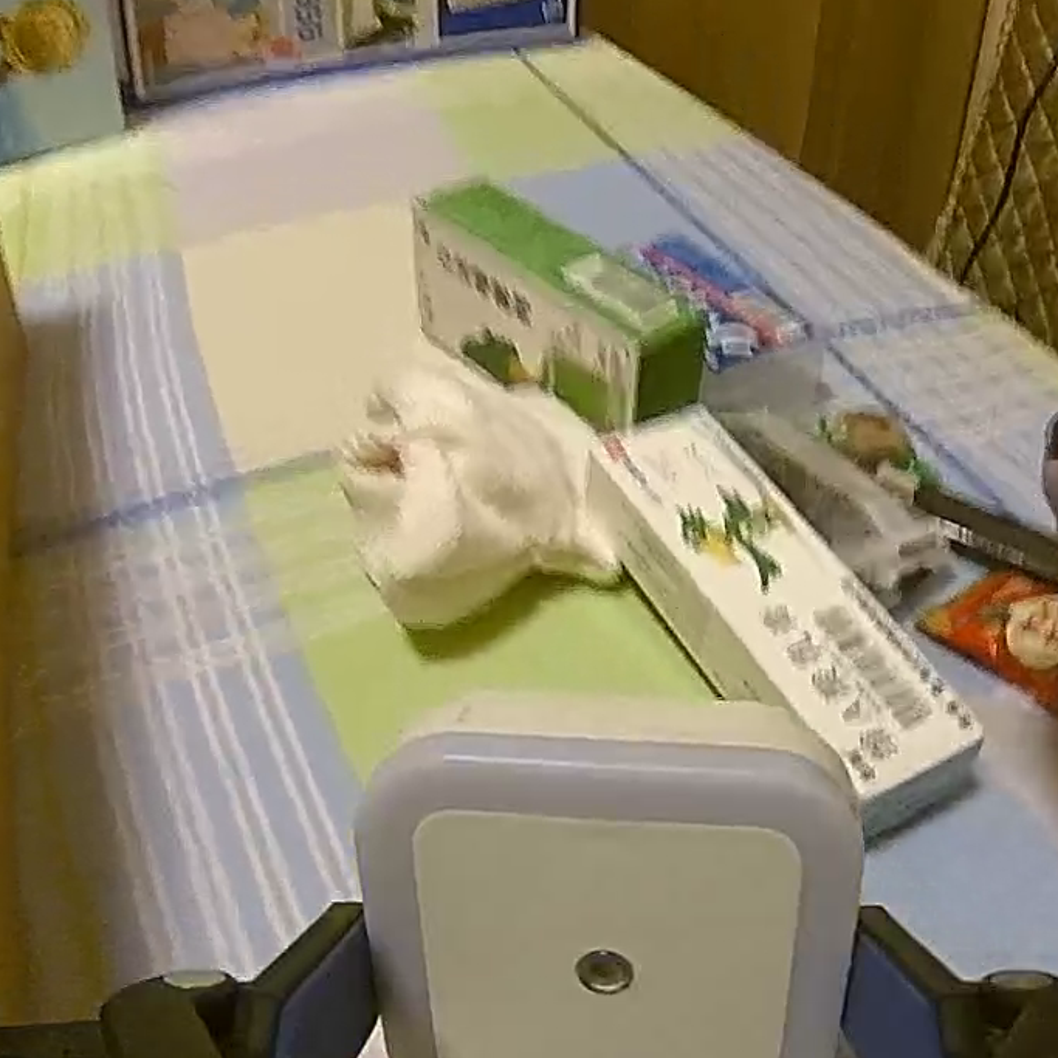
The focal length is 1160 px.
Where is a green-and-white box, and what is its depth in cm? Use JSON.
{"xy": [547, 302], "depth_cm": 34.8}
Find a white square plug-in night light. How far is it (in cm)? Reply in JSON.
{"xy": [612, 920], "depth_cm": 12.7}
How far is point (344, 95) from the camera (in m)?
0.591
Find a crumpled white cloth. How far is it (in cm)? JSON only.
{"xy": [468, 498], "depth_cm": 29.4}
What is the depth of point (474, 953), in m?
0.130
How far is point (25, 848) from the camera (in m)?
0.258
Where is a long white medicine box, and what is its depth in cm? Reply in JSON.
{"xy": [781, 608], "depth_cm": 28.2}
